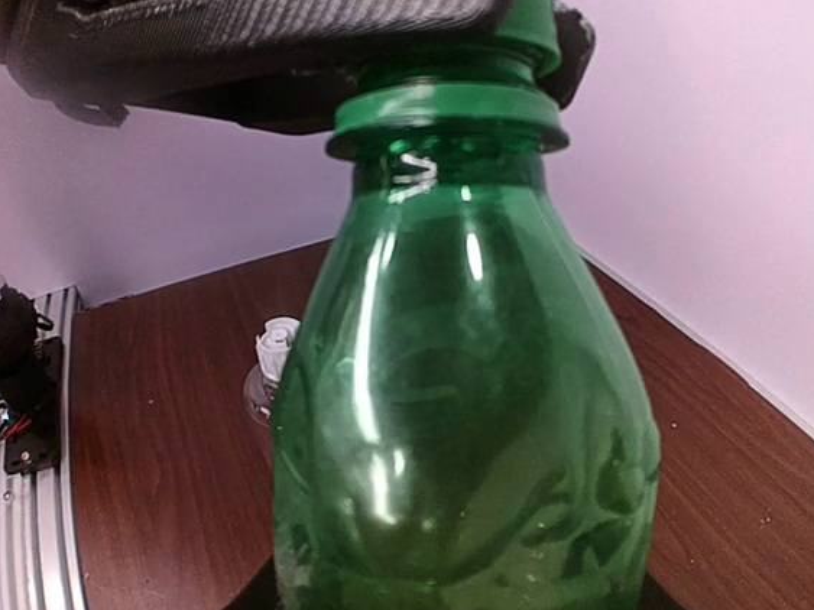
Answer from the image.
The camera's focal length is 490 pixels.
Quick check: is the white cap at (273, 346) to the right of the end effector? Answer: nope
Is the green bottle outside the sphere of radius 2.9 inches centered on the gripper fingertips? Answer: nope
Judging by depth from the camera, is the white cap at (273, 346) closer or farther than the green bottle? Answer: farther
